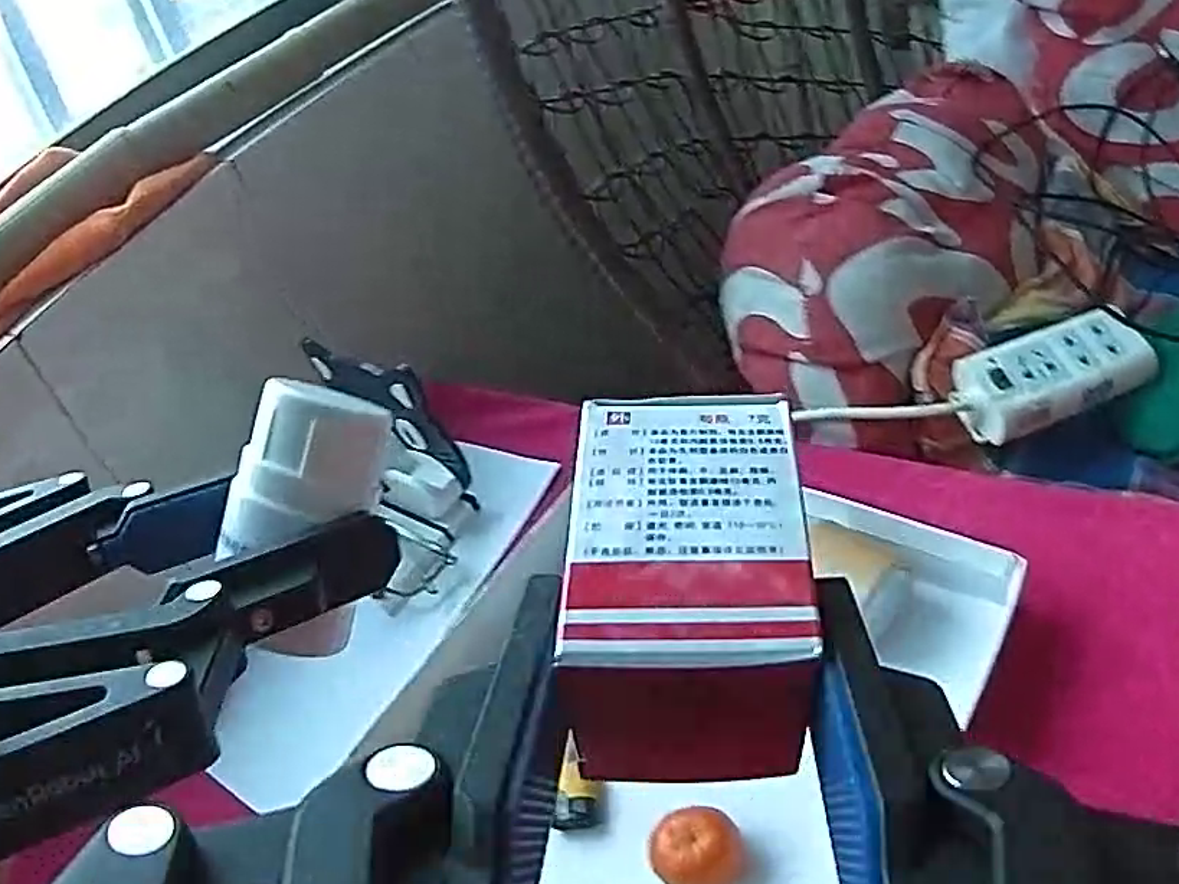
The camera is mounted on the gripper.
Q1. How long is the red box physically? Roughly is fine. Write numbers in words.
A1. five centimetres

Q2. Give the pixel coordinates of an orange.
A2. (x=696, y=845)

